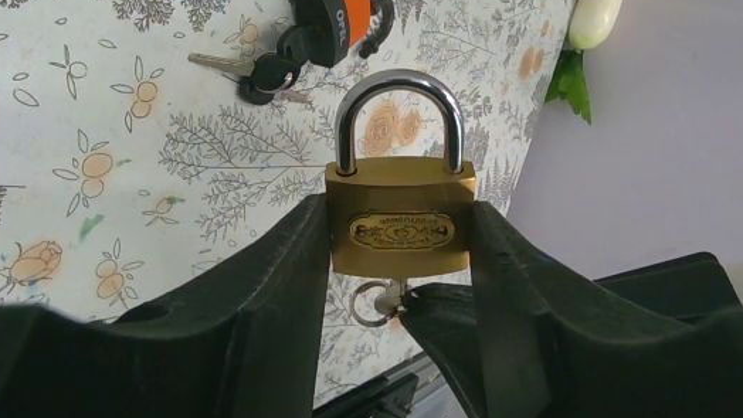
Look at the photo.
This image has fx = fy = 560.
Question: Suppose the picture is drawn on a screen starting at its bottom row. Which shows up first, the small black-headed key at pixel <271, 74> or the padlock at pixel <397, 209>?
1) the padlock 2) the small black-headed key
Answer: 1

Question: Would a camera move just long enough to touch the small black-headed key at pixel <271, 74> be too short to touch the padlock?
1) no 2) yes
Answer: 1

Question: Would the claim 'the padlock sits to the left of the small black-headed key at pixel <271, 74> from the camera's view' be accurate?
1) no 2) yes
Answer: 1

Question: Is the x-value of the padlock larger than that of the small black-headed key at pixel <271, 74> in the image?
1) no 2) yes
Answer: 2

